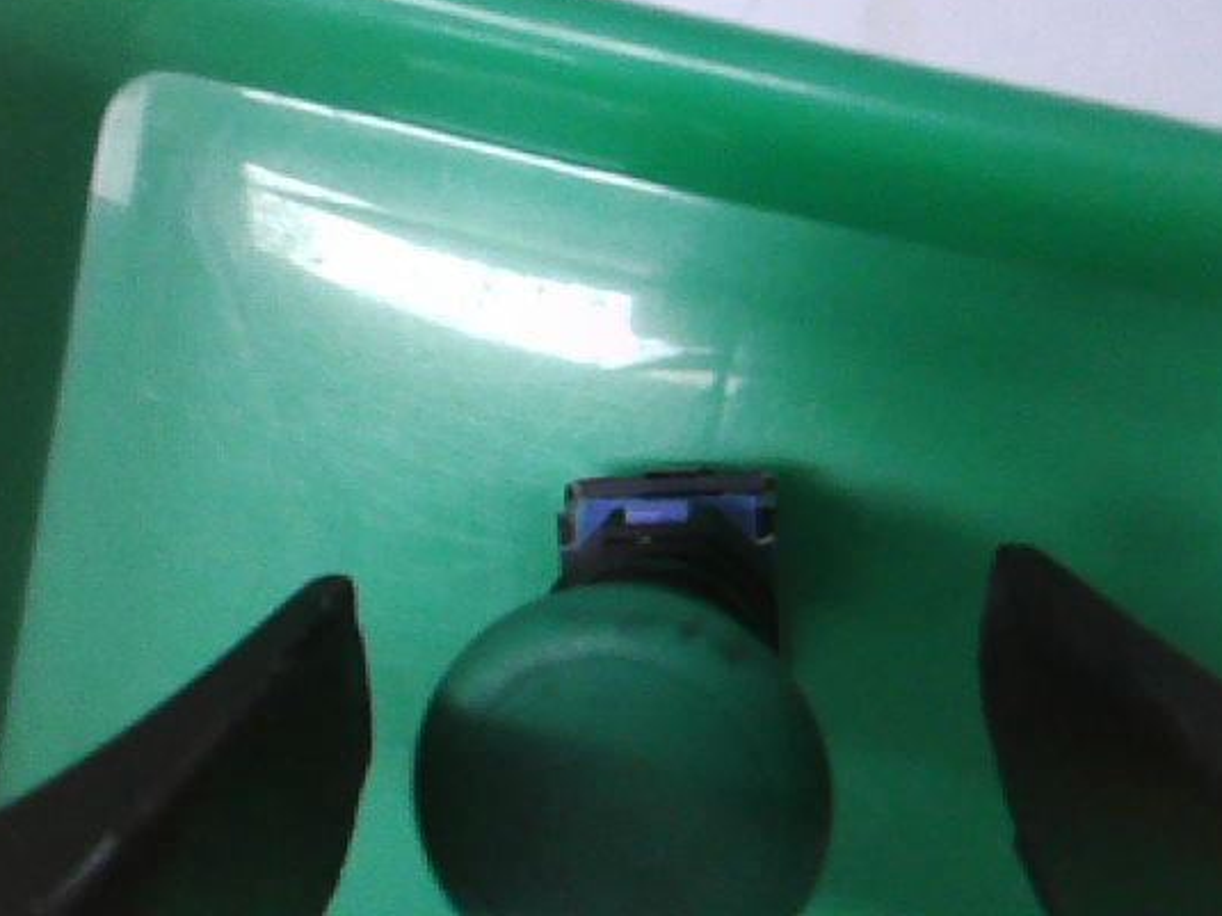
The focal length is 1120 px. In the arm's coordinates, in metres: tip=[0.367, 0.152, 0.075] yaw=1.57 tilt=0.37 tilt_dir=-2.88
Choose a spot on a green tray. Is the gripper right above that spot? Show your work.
Green tray: pixel (1088, 332)
Spot straight below the gripper: (690, 650)
Error right in the picture ≈ 0.055 m
Error up in the picture ≈ 0.031 m
Picture right, in the arm's axes = (cos(yaw), sin(yaw)) = (cos(1.57), sin(1.57)) = (0.001, 1.000)
Picture up, in the arm's axes = (-sin(yaw), cos(yaw)) = (-1.000, 0.001)
Move = error right · picture right + error up · picture up = 0.055 · (0.001, 1.000) + 0.031 · (-1.000, 0.001) = (-0.031, 0.055) m
Goal = tip + move = (0.367, 0.152) + (-0.031, 0.055) = (0.336, 0.207) m
Distance to move = √((-0.031)² + 0.055²) = 0.063 m
Lined up (within 0.02 m)? 0.063 ≥ 0.02, so no
